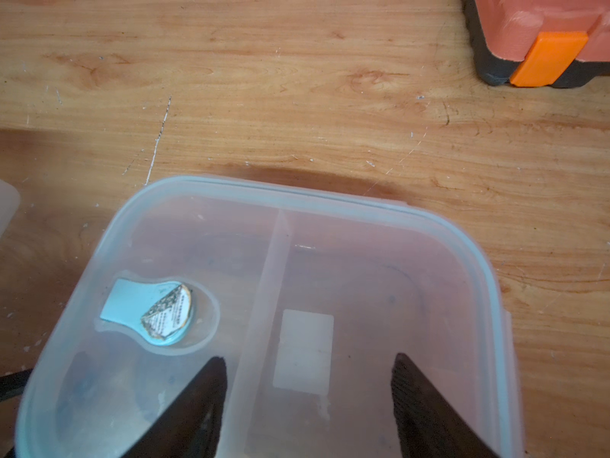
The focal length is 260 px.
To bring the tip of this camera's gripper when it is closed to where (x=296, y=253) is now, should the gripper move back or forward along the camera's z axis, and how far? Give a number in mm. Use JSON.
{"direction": "forward", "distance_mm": 100}

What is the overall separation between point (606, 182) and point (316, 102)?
242mm

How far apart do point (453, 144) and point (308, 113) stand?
13.3cm

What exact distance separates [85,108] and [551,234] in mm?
447

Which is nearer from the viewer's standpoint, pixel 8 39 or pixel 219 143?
pixel 219 143

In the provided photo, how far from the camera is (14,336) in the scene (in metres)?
0.195

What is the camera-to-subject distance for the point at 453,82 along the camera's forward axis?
0.243 metres

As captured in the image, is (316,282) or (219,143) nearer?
(316,282)

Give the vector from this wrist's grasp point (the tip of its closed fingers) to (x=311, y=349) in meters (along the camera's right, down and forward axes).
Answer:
(0.002, 0.025, 0.074)

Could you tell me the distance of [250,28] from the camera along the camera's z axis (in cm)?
30.5

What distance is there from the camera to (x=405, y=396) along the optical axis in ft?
0.274

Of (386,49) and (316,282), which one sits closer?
(316,282)

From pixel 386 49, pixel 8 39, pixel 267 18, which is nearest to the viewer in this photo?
pixel 386 49

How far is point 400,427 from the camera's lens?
0.088 meters

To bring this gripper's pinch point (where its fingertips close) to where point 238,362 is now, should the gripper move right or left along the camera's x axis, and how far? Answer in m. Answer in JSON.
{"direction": "left", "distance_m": 0.046}

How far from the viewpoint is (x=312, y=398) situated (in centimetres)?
16.0

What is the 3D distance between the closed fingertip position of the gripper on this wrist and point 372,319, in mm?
89

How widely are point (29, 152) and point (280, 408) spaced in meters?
0.335

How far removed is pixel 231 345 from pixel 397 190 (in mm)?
165

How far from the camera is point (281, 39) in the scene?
0.957 ft

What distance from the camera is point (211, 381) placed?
0.083 m

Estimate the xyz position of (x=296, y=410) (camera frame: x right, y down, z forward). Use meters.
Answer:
(-0.005, 0.103, 0.159)

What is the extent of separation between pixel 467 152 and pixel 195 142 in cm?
24.6

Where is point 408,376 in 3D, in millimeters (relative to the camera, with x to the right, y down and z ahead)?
(33, 44, 82)

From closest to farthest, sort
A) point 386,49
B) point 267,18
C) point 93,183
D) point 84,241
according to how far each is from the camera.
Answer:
point 84,241, point 93,183, point 386,49, point 267,18

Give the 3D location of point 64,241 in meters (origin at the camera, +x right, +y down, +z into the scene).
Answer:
(-0.204, 0.010, 0.221)

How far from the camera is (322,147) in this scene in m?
0.230
